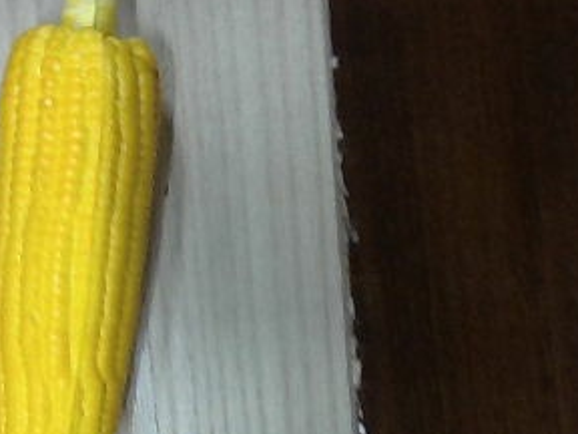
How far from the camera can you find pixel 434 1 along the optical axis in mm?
246

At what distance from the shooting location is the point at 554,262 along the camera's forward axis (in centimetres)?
24.9

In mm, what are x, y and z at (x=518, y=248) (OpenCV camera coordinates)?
(60, 8, 248)

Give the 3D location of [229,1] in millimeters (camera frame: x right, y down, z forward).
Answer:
(-21, -74, 328)

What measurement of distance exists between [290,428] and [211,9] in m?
0.149

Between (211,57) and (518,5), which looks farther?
(211,57)

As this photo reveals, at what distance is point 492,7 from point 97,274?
5.49 inches

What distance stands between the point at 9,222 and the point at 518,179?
15.4cm

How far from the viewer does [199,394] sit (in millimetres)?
323

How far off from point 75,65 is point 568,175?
5.88 inches

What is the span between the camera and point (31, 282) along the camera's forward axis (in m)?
0.286

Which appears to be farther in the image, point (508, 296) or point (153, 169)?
point (153, 169)

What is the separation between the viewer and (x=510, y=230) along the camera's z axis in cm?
24.8

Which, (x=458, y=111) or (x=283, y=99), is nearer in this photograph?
(x=458, y=111)

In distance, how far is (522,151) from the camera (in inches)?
9.77

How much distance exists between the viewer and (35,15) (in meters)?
0.324

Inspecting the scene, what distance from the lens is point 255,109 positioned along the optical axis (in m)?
0.328

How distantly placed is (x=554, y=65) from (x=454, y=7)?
0.030m

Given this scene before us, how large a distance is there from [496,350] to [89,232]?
0.128 m

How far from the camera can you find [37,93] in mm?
290

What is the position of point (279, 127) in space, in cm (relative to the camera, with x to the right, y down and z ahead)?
(-0.3, -3.1, 32.9)
